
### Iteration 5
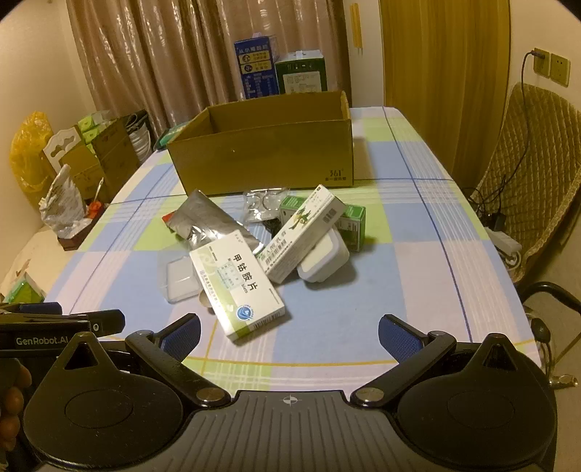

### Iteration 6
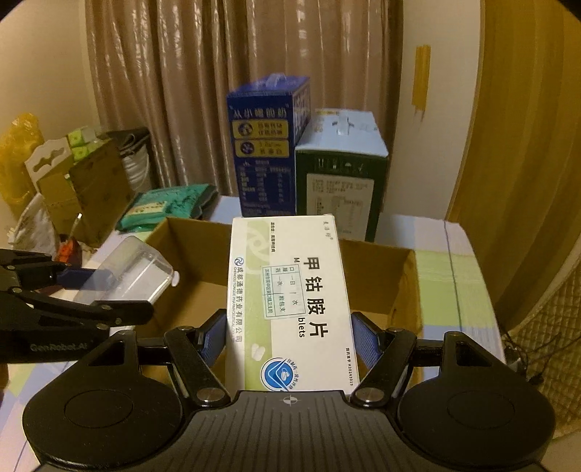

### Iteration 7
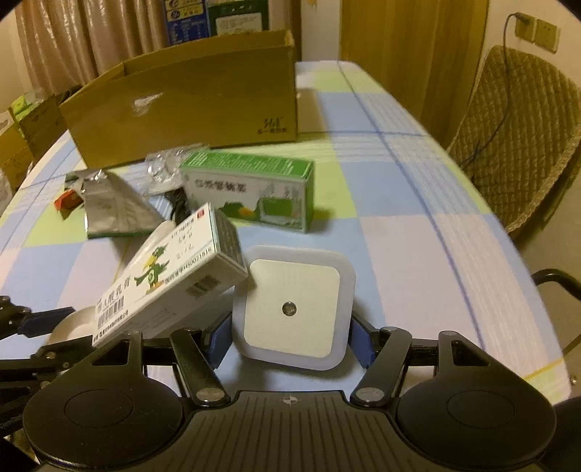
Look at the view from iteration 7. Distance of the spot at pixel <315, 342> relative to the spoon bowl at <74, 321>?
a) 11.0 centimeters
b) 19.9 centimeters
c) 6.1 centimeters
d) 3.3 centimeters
b
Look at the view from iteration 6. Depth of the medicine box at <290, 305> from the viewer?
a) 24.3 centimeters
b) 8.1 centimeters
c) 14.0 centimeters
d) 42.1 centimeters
c
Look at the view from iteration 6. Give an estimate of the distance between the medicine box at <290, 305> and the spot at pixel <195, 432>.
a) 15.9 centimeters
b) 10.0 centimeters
b
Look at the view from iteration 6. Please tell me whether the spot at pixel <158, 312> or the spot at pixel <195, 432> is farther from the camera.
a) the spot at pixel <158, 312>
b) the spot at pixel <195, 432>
a
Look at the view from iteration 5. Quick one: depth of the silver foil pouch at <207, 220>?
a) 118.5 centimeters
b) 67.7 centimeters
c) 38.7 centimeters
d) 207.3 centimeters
c
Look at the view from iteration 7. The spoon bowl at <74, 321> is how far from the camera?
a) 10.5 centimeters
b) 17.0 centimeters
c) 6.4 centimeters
b
